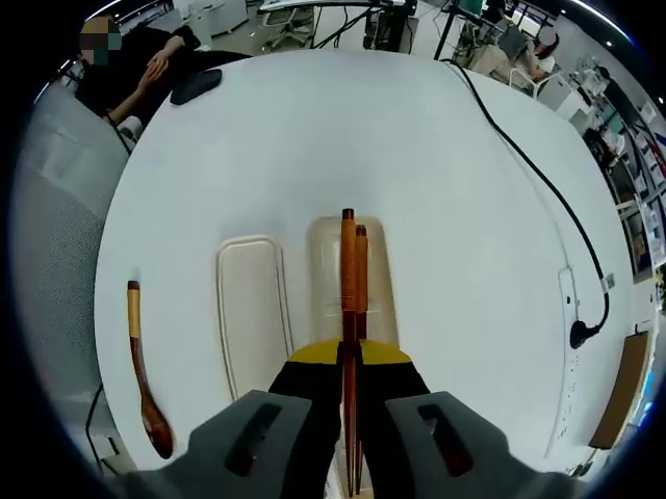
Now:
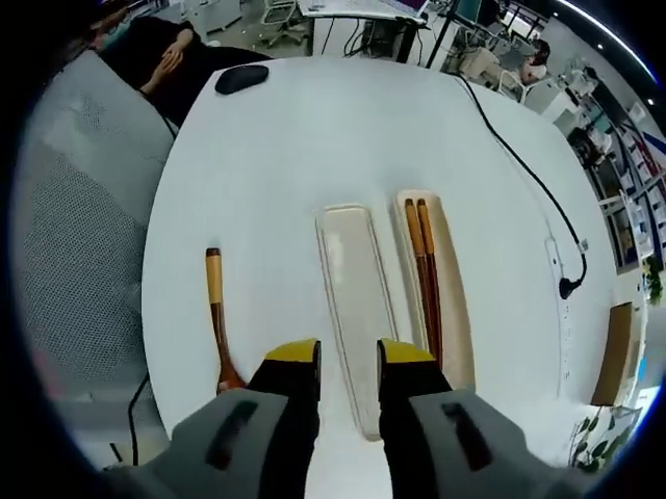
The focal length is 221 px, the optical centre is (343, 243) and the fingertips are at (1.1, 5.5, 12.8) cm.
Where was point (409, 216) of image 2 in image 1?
[344, 248]
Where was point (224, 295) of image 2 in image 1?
[141, 331]
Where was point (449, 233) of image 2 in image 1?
[389, 274]
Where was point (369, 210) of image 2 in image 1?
[280, 245]
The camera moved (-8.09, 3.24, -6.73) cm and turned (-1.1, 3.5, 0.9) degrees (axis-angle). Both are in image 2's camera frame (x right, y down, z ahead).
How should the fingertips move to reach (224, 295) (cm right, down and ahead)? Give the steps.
In image 1: (141, 331)
Lens distortion: too large to triangulate
Depth by eye ≈ 18.2 cm
Right of the camera ≈ -11.3 cm
Down from the camera ≈ 5.0 cm
From the fingertips = (right, down, depth) - fingertips = (-11.3, 5.0, 18.2) - (1.1, 5.5, 12.8) = (-12.4, -0.5, 5.4) cm
Between the fingers? no
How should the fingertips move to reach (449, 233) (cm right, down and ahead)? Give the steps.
In image 1: (389, 274)
Lens distortion: too large to triangulate
Depth by eye ≈ 20.5 cm
Right of the camera ≈ 10.6 cm
Down from the camera ≈ -1.0 cm
From the fingertips = (right, down, depth) - fingertips = (10.6, -1.0, 20.5) - (1.1, 5.5, 12.8) = (9.5, -6.5, 7.7) cm
Between the fingers? no
